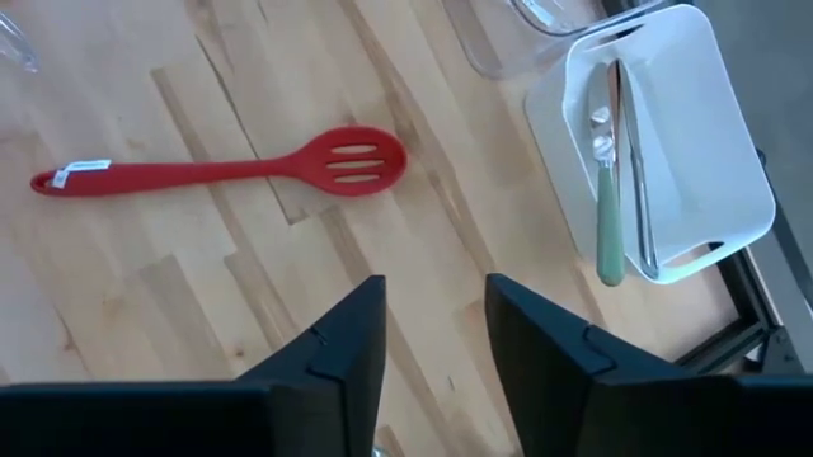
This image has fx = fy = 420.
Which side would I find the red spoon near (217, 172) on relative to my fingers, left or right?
Hmm, left.
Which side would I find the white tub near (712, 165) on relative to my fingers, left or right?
Hmm, right.
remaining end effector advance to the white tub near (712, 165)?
0.262 m.
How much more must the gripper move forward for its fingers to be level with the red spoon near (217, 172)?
Still 0.210 m.
